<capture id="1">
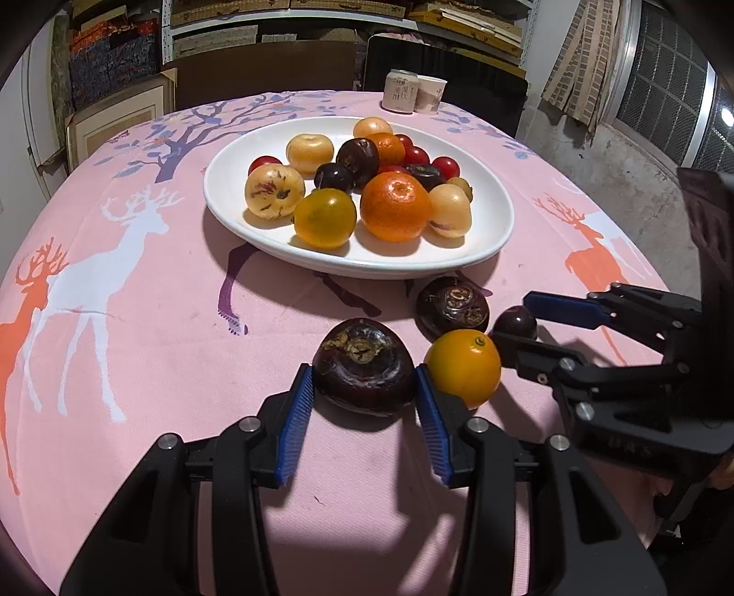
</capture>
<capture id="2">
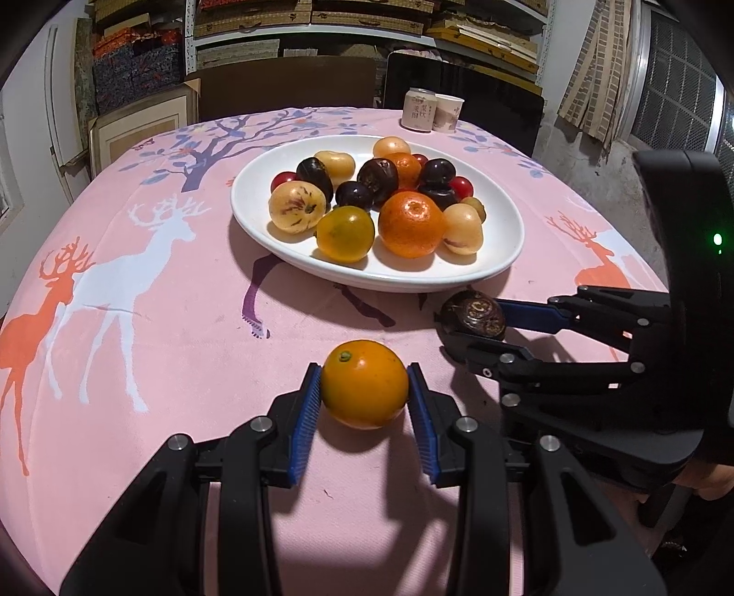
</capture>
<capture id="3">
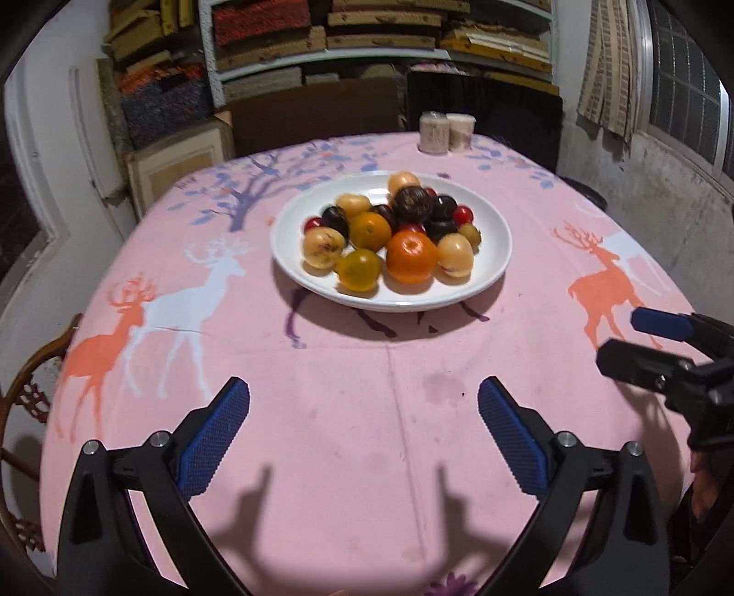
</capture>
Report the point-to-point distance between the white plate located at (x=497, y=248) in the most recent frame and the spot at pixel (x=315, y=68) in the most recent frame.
Around 139.5 centimeters.

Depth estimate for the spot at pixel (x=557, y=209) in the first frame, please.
Around 30.1 centimeters.

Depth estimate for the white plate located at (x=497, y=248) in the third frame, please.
Around 26.6 centimeters.

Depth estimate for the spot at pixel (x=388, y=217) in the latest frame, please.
Around 28.4 centimeters.

